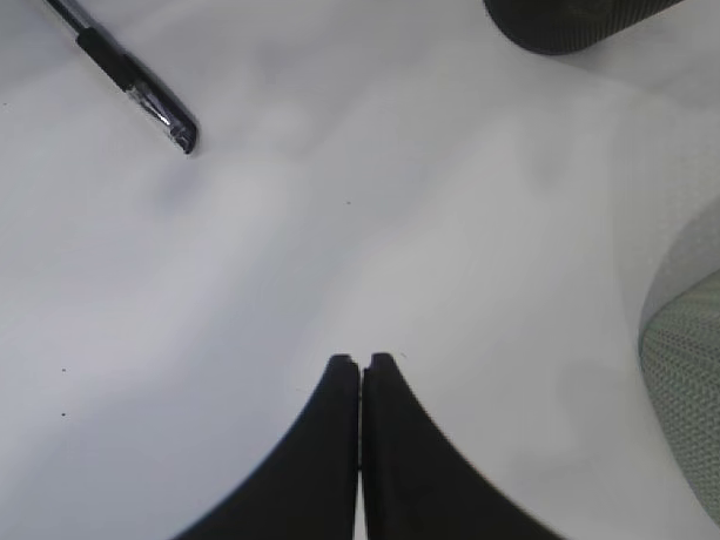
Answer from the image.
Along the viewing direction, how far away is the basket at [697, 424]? 10.6 inches.
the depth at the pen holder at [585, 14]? 9.5 inches.
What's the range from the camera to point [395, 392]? 3.9 inches.
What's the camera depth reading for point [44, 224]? 10.8 inches.
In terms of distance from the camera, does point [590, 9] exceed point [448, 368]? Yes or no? No.
